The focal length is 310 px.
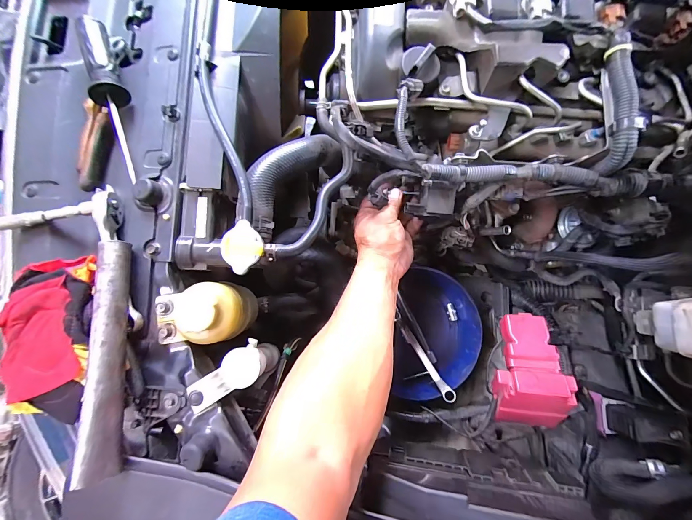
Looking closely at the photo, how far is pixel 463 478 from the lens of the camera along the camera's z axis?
32.9cm

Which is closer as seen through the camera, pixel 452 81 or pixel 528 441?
pixel 452 81

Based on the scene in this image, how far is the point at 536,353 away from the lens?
36.5cm

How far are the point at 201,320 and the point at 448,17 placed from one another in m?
0.46

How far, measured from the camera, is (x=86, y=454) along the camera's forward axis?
28.6 cm

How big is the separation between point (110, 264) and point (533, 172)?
0.50 m

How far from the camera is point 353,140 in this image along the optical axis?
1.097 feet

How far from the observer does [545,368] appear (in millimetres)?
357

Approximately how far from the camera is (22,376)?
0.34 m

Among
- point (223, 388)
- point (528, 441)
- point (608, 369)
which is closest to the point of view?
point (223, 388)

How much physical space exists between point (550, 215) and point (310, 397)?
45.0 centimetres

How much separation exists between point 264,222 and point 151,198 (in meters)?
0.14

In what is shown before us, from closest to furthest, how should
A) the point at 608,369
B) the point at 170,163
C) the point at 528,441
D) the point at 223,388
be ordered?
the point at 223,388 < the point at 170,163 < the point at 528,441 < the point at 608,369

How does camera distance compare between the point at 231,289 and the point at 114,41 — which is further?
the point at 114,41

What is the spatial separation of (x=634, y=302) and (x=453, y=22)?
0.48 meters

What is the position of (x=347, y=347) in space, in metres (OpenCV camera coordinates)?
(0.002, 0.093, 0.326)

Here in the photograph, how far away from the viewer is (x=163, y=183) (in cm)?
38.1

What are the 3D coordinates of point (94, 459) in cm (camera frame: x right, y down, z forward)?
(-23.8, 18.8, 28.9)

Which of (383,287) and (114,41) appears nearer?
(383,287)

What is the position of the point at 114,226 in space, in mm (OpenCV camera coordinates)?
(-278, -40, 365)

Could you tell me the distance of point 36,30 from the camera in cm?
42.0

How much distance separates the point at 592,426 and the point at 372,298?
15.43 inches

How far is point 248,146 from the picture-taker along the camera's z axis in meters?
0.41
